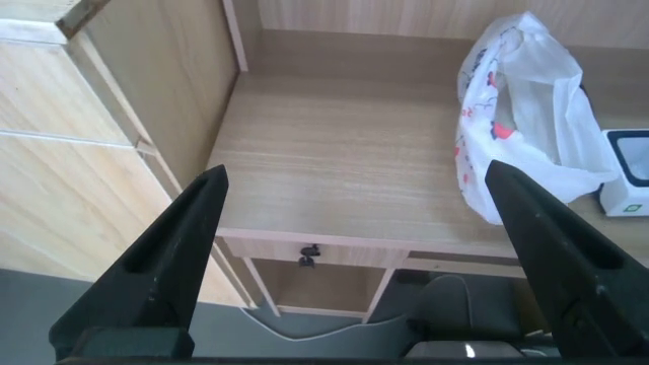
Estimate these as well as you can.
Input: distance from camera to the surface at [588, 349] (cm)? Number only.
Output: 7.7
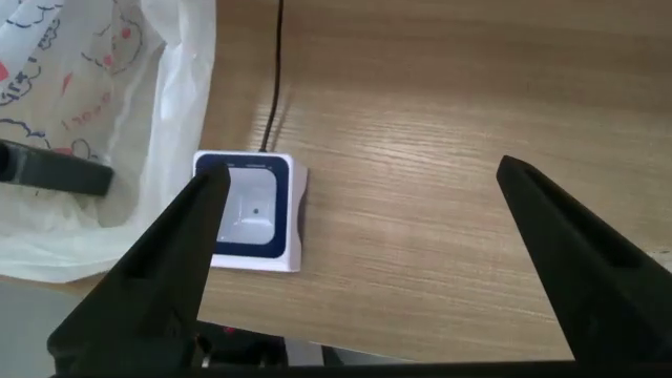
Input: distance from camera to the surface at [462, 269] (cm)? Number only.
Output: 31.6
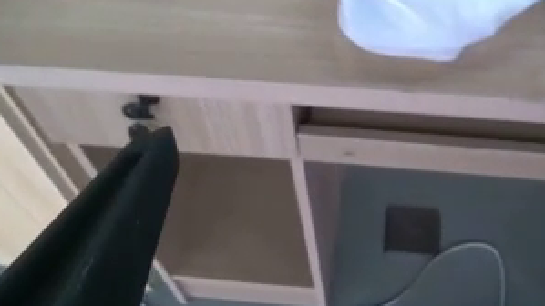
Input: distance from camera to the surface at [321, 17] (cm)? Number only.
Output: 55.4
